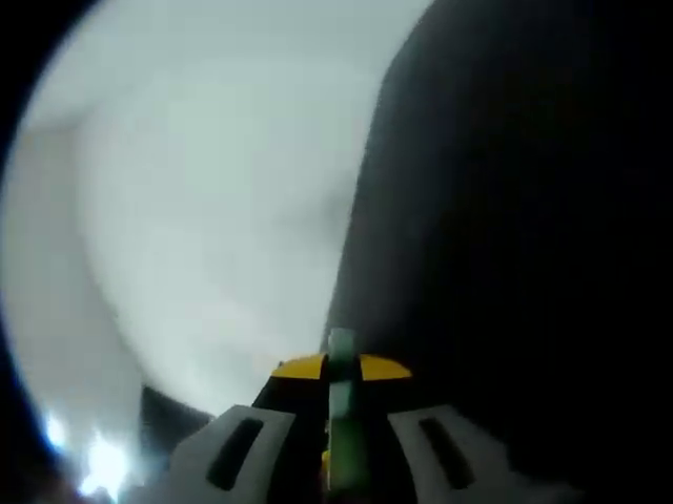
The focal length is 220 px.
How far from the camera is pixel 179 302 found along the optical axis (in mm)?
845

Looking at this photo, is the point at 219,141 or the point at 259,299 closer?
the point at 219,141

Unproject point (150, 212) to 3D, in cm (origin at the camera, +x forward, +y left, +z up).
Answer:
(63.3, 72.2, 15.7)

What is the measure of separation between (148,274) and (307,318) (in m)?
0.792

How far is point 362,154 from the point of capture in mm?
583

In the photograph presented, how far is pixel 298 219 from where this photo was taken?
2.213ft

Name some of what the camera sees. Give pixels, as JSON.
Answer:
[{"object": "thin green handle", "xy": [341, 404]}, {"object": "dark tabletop", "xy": [527, 261]}]

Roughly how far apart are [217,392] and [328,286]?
142.6 centimetres

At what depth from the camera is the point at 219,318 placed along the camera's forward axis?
88.7 centimetres

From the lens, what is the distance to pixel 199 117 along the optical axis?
1.620 ft

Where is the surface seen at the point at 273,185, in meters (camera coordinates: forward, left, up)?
(0.619, 0.184, 0.200)

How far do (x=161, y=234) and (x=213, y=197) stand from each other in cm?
32.0

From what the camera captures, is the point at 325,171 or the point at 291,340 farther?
the point at 291,340

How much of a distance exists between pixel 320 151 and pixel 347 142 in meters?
0.081

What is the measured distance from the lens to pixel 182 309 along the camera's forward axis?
34.02 inches

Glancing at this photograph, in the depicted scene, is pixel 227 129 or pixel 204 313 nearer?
pixel 227 129

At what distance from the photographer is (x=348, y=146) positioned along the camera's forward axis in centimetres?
57.1

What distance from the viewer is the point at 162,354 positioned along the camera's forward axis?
109.0 cm
